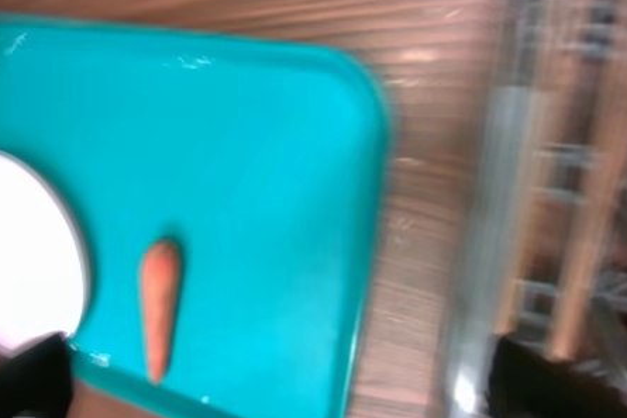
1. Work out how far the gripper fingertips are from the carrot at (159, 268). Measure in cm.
25.0
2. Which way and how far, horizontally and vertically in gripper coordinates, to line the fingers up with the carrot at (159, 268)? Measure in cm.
8.7 to the left; 11.7 down
